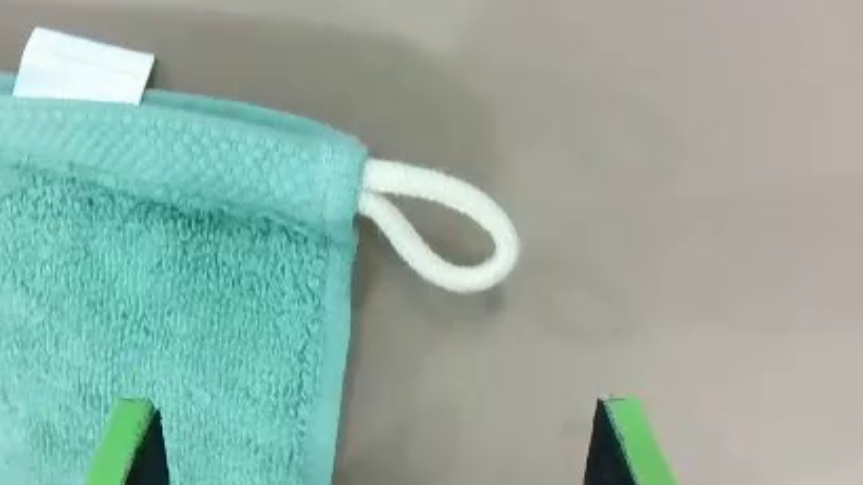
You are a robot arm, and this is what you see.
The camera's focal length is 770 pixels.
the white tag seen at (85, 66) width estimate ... 0.013m
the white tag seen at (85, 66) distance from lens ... 0.163m
